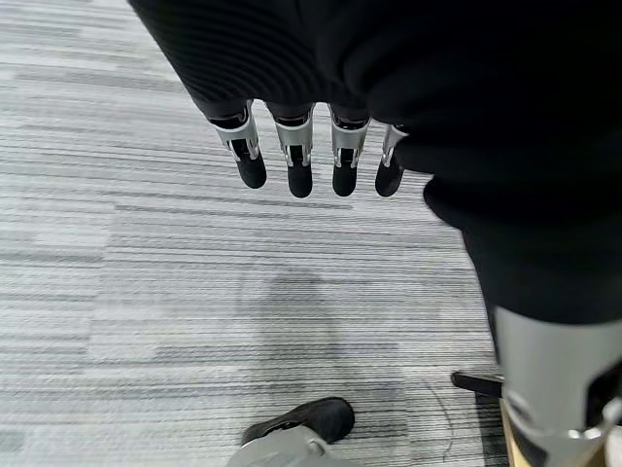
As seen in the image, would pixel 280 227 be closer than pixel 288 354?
No

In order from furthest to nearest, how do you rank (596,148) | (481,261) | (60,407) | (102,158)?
1. (102,158)
2. (60,407)
3. (481,261)
4. (596,148)

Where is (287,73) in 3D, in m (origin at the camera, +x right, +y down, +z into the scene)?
(-0.008, -0.047, 0.081)

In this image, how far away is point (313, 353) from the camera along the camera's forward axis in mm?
567

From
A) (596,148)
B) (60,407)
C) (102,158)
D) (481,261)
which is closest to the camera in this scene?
(596,148)

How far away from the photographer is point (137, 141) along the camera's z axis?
0.639 metres

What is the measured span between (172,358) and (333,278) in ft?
1.065

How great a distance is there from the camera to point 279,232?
62.9 centimetres

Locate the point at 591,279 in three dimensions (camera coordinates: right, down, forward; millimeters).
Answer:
(57, 6, 63)

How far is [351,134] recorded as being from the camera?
0.499 feet

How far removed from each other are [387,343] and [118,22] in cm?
94.9

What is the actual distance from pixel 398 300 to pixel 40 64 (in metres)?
0.928

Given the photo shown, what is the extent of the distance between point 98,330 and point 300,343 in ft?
1.146

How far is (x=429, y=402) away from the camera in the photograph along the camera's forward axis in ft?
1.875

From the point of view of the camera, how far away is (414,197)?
703mm

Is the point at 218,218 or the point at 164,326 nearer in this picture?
the point at 164,326

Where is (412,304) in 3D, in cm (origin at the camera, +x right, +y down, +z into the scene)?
(19.5, 10.9, 62.7)

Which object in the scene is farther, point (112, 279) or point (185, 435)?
point (112, 279)

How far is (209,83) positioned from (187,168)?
0.613m

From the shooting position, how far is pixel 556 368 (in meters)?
0.094

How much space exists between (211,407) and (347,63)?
1.882 feet

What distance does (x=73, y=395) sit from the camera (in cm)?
49.1

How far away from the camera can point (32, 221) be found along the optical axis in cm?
56.2
